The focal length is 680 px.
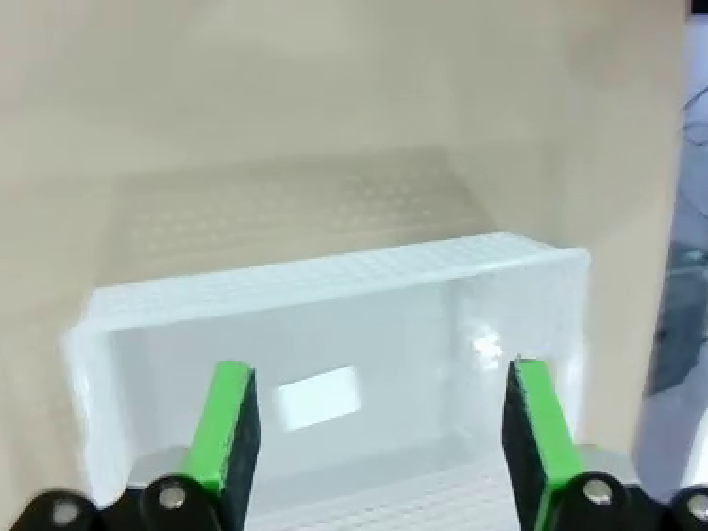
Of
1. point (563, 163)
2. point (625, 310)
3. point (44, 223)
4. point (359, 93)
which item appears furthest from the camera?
point (625, 310)

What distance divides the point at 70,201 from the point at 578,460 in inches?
12.19

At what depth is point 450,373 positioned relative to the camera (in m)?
0.466

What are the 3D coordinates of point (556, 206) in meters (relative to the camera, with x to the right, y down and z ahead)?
(0.138, -0.039, 0.454)

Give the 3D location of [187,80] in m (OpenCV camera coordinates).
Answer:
(-0.088, -0.097, 0.346)

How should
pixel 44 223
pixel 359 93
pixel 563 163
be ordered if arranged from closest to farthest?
1. pixel 44 223
2. pixel 359 93
3. pixel 563 163

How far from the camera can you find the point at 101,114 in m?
0.336

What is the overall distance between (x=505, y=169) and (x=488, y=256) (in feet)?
0.248

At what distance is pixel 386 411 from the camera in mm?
457

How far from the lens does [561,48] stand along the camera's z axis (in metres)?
0.417

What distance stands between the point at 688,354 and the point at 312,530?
3.392 ft

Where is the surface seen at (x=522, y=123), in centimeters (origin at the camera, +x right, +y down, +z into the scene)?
(10.8, -9.0, 42.5)

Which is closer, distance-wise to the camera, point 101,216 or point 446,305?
point 101,216

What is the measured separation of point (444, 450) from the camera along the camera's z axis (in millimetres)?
487

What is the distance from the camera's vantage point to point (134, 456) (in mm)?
403

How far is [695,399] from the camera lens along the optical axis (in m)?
1.947

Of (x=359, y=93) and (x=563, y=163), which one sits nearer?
(x=359, y=93)

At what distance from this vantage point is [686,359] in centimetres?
124.1

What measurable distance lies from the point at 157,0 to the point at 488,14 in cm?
19.6

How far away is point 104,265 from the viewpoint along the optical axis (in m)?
0.362

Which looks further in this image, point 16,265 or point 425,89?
point 425,89

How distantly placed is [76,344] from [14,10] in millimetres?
172

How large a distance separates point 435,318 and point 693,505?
353 mm
